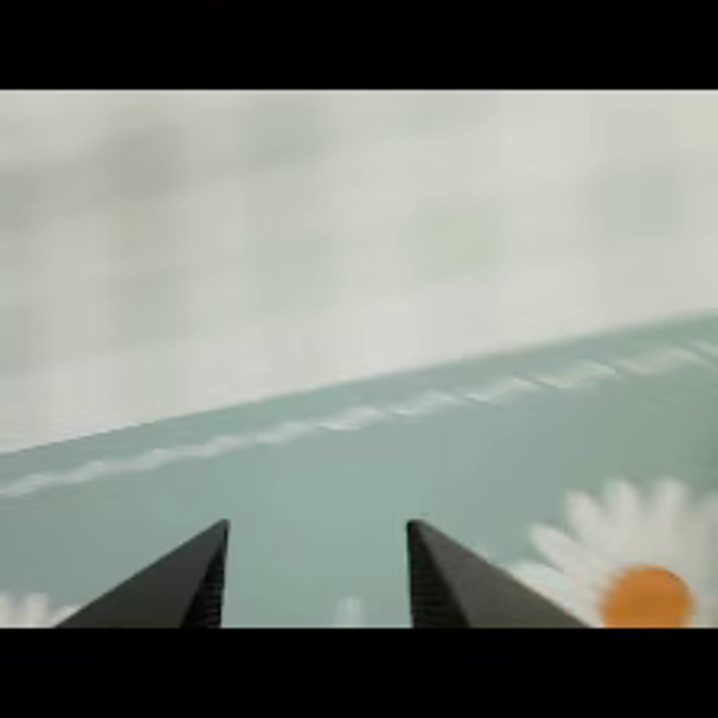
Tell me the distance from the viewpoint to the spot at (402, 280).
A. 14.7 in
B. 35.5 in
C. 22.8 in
A

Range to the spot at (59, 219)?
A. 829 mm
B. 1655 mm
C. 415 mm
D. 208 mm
C

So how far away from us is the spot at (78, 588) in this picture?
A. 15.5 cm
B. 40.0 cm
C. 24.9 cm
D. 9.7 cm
B

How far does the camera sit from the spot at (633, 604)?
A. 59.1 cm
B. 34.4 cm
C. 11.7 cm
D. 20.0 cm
B

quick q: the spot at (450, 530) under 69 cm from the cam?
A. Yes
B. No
A

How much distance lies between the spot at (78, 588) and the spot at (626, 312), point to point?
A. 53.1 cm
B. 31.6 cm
B

